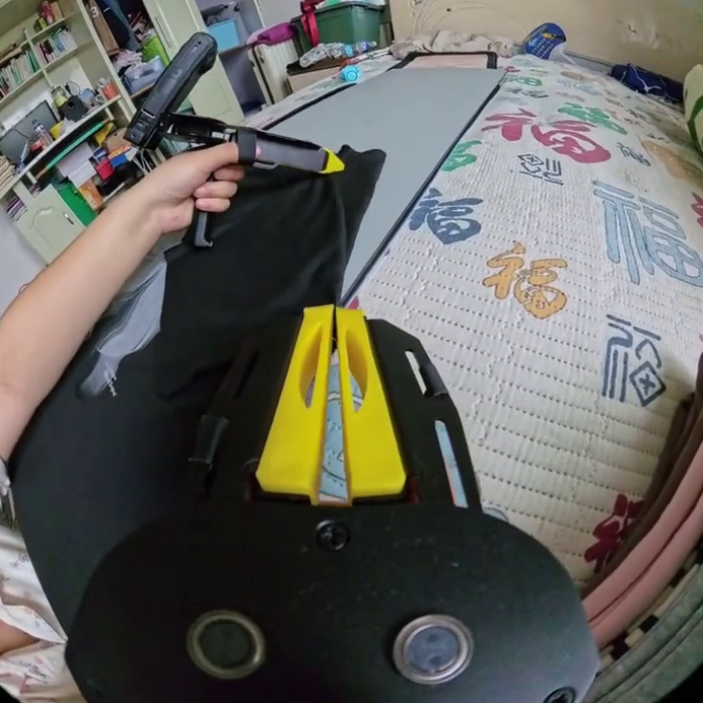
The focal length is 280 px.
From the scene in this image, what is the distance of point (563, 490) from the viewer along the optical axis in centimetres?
14.2

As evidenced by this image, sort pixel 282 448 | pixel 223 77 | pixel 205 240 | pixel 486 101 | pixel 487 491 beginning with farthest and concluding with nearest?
1. pixel 223 77
2. pixel 486 101
3. pixel 205 240
4. pixel 487 491
5. pixel 282 448

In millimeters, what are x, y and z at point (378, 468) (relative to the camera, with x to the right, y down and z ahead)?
(7, 28, 66)

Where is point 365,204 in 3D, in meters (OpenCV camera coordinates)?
(0.016, -0.155, 0.277)

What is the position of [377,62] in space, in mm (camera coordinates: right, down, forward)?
(167, -1508, 1011)

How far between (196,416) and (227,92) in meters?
3.13

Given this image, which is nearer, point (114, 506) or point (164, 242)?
point (114, 506)

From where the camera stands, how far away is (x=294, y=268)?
0.25 metres

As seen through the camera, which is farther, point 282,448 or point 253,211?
point 253,211

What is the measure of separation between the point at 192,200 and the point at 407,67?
126.4 centimetres

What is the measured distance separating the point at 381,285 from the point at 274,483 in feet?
0.68

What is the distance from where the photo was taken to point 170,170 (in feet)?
0.66

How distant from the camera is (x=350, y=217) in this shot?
26.7 centimetres

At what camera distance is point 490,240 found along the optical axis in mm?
243

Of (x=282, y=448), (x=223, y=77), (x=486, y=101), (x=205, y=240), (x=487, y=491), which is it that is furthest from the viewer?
(x=223, y=77)

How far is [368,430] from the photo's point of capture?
7.4 centimetres

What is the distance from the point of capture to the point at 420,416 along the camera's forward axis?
0.08 metres

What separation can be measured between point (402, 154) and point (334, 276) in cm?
26.3

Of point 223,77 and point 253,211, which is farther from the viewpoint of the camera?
point 223,77

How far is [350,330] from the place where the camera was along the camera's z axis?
0.11 m

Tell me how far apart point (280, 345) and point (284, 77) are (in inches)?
103.07

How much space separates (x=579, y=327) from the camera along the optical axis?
0.607ft

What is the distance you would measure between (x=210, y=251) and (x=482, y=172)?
0.36m
